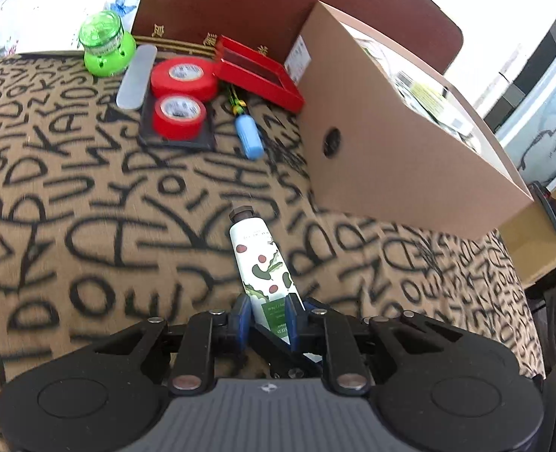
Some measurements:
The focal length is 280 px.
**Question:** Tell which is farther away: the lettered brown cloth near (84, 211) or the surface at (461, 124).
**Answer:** The surface at (461, 124)

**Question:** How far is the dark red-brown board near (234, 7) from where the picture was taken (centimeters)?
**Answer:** 27.8cm

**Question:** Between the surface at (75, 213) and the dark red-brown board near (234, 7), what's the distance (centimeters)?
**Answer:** 31.4cm

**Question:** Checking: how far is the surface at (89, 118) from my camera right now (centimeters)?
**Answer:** 19.3cm

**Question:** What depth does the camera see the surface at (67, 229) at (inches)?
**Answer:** 5.4in

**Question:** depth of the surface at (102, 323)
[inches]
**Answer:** 4.8in

